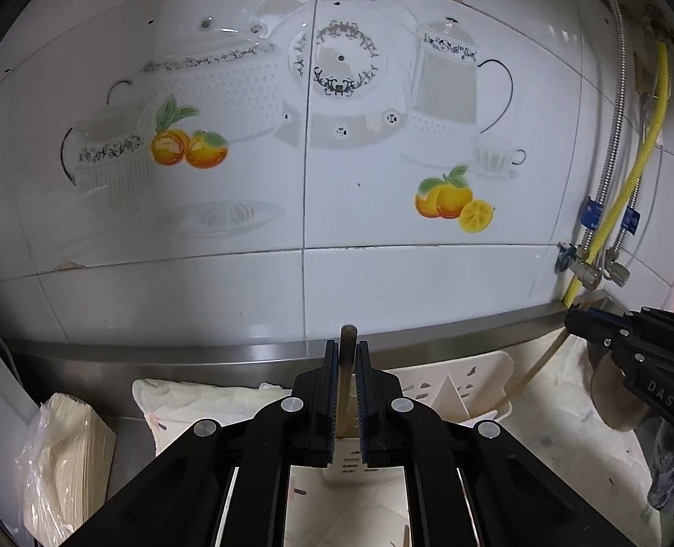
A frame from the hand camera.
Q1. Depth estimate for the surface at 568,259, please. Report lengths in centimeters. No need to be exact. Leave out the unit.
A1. 32

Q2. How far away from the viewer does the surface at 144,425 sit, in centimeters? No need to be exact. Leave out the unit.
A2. 28

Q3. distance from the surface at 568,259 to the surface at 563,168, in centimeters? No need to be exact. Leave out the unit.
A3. 14

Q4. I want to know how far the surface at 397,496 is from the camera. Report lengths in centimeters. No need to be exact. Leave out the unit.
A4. 24

